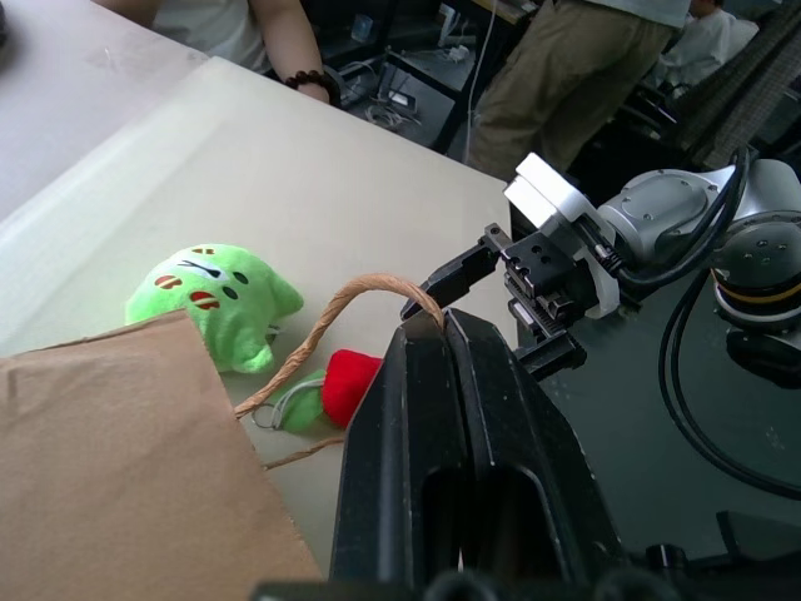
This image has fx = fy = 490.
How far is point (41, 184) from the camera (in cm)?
32.2
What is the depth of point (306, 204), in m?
0.41
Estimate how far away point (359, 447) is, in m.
0.07
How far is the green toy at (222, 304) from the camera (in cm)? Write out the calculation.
Actual size ≈ 6.6 cm
Edges: (153, 269), (269, 329)
Size in the image = √((269 - 153)² + (329 - 269)²) = 131 px
Depth = focal length × actual size / size in the image = 490 × 6.6 / 131 = 24.7 cm
